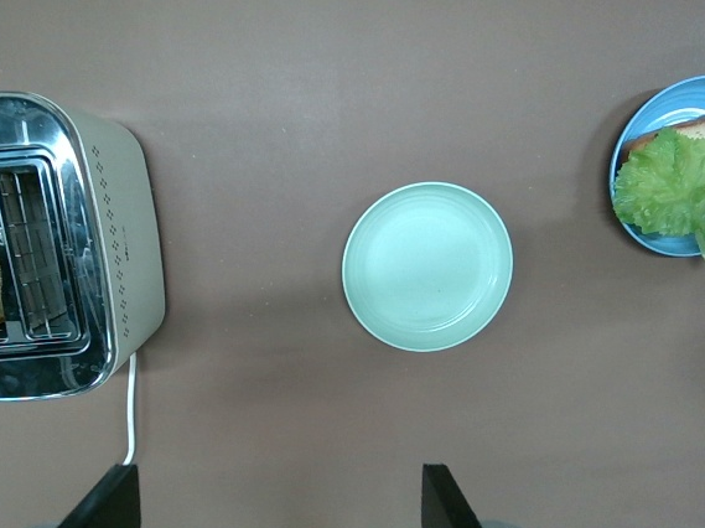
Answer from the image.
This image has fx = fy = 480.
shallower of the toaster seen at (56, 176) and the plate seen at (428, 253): toaster
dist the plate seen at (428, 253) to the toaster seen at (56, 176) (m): 0.392
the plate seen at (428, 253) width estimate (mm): 199
